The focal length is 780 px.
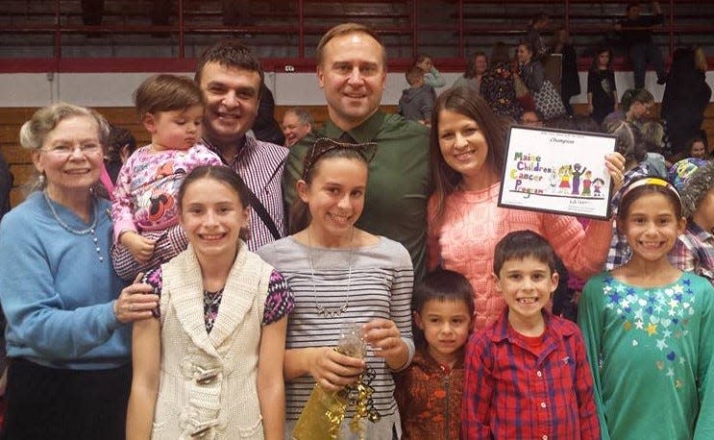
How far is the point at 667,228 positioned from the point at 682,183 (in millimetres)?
674

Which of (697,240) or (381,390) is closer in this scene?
(381,390)

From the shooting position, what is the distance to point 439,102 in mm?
2920

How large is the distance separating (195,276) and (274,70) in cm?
845

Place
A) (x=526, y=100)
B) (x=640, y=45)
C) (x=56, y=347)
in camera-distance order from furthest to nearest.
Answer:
(x=640, y=45)
(x=526, y=100)
(x=56, y=347)

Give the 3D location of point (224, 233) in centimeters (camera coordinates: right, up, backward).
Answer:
(-42, -4, -248)

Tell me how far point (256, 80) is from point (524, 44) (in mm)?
7214

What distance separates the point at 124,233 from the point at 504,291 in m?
1.31

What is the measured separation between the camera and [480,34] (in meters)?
12.5

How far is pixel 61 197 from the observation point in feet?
8.62

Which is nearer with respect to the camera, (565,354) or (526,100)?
(565,354)

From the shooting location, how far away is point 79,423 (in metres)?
2.56

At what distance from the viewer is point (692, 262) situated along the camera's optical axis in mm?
3125

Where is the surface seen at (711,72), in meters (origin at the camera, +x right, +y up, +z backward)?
(5.11, 2.13, -11.20)

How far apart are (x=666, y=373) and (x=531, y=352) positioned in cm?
51

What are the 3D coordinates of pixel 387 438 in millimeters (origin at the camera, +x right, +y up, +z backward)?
(104, -740, -2629)

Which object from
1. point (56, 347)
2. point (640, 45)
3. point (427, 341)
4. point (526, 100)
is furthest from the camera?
point (640, 45)

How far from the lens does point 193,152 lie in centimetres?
284

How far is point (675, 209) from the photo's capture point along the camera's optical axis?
9.24ft

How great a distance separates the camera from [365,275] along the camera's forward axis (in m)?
2.62

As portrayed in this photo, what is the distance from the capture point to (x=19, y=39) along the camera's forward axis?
1205 centimetres

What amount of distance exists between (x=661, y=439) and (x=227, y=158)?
6.31 feet
